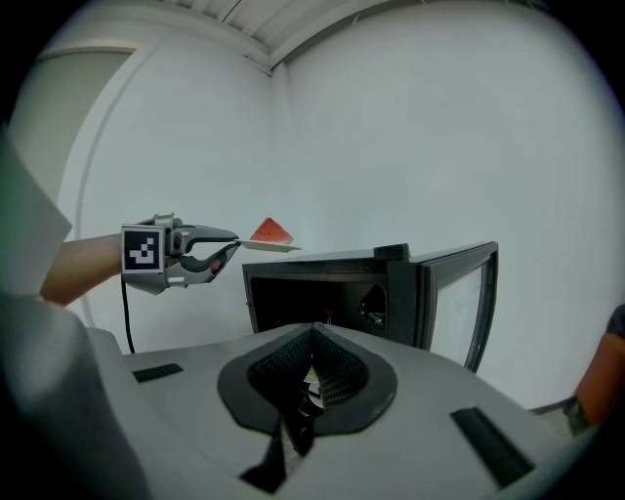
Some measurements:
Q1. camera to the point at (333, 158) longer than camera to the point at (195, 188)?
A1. Yes.

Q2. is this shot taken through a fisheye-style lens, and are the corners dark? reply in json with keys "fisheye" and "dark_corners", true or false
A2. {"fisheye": true, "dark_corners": true}

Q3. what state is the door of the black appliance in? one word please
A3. open

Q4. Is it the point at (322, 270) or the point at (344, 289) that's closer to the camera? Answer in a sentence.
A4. Checking the point at (322, 270) against the point at (344, 289), the one with less depth is the point at (322, 270).

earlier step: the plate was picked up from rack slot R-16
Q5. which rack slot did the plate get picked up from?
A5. rack slot R-16

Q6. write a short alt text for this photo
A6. a hand-held gripper holds a plate with a red wedge near a black box-shaped appliance in a white room.

